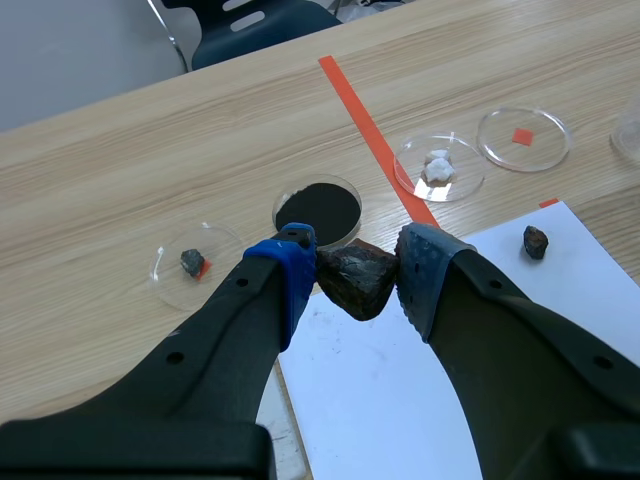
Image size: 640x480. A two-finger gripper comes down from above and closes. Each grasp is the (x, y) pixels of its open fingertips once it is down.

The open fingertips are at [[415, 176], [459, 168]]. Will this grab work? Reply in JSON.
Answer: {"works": true}

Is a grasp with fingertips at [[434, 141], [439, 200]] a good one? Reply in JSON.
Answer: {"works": true}

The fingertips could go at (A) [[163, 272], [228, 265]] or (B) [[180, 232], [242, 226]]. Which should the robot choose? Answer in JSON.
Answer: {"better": "A", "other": "misses"}

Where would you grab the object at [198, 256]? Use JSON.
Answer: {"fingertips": [[176, 269], [215, 265]]}

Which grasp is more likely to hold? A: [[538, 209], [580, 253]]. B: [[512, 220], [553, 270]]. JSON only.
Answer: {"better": "B", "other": "misses"}

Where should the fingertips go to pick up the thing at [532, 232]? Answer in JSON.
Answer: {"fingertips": [[508, 225], [554, 267]]}

